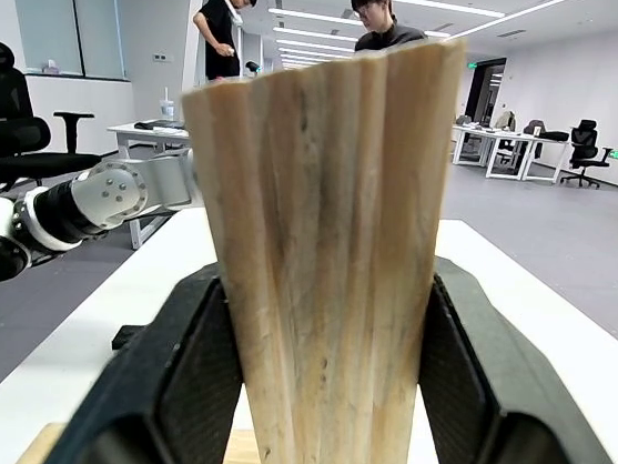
In this image, the depth of the point at (287, 265) is roughly 0.07 m.
The leg at (325, 260) sits 0.07 m from the camera.
The point at (374, 431) is at a depth of 0.08 m.
Relative to the camera, the point at (315, 184) sits at a depth of 0.06 m.
The camera's distance to the point at (72, 321) comes out to 0.40 m.
